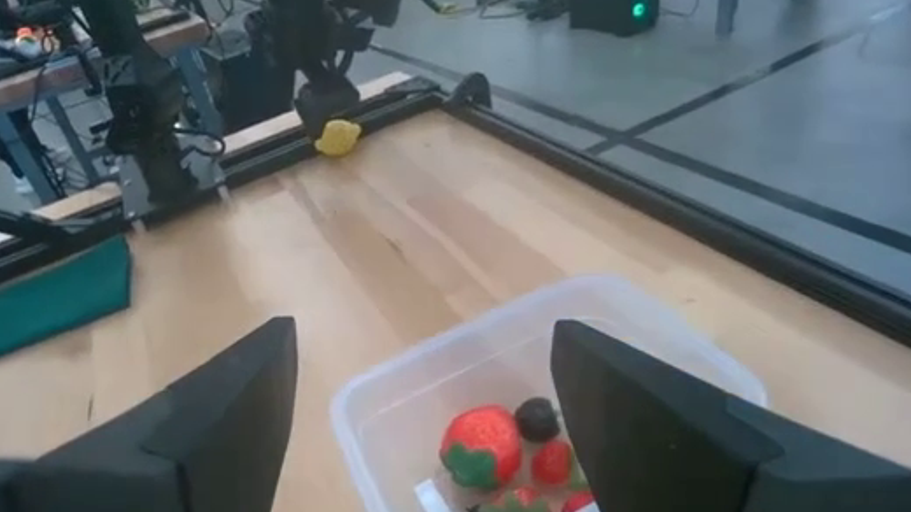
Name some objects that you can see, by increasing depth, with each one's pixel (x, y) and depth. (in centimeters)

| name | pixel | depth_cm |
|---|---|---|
| red toy strawberry | [480, 448] | 30.3 |
| red toy strawberry | [552, 460] | 30.3 |
| black toy berry | [536, 419] | 33.4 |

